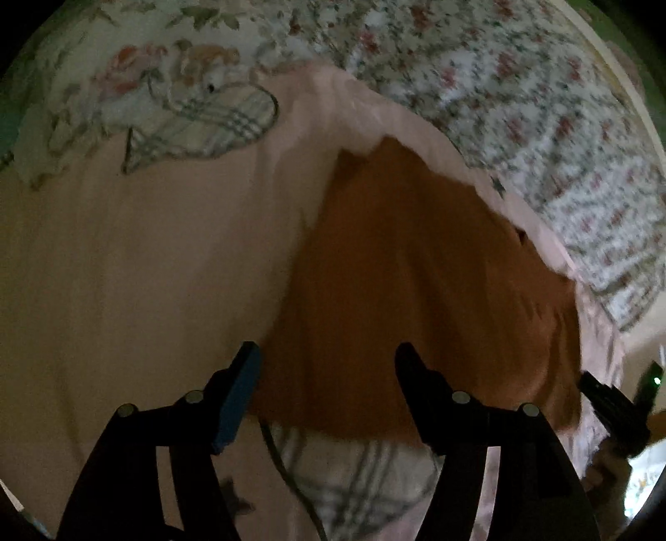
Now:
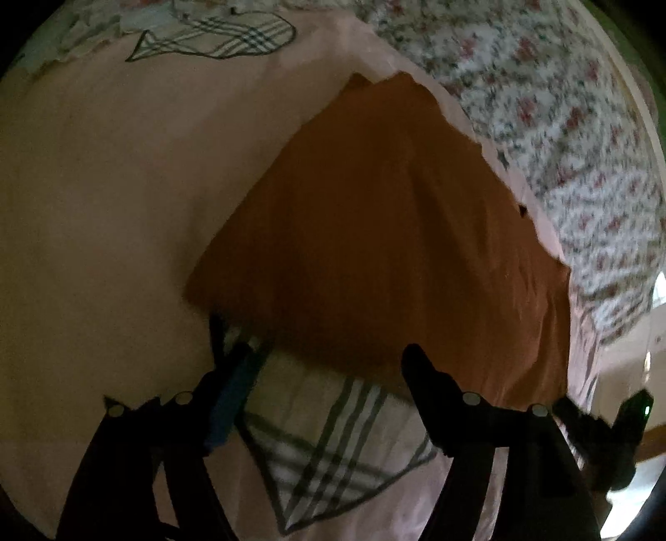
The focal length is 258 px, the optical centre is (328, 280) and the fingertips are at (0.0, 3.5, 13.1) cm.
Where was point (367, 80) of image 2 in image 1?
[356, 157]
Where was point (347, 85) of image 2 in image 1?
[337, 164]
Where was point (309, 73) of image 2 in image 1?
[300, 159]
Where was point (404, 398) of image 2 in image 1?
[412, 446]
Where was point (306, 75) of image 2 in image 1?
[297, 164]
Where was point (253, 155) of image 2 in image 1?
[266, 272]
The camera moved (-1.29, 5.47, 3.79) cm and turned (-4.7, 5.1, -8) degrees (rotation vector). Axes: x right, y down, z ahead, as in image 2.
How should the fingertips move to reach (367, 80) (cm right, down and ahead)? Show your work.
In image 1: (356, 157)
Lens distortion: too large to triangulate
Depth ≈ 21.0 cm
Right of the camera ≈ 4.1 cm
Down from the camera ≈ -21.1 cm
Offset = (right, down, depth) - fingertips = (4.1, -21.1, 21.0) - (0.0, 3.5, 13.1) = (4.1, -24.6, 7.9) cm
If I closed now, would that point be between the fingertips? no
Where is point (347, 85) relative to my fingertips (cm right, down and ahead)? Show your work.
In image 1: (337, 164)
Lens distortion: too large to triangulate
Depth ≈ 20.3 cm
Right of the camera ≈ 1.9 cm
Down from the camera ≈ -19.5 cm
Offset = (right, down, depth) - fingertips = (1.9, -19.5, 20.3) - (0.0, 3.5, 13.1) = (1.9, -23.0, 7.2) cm
If I closed now, would that point be between the fingertips? no
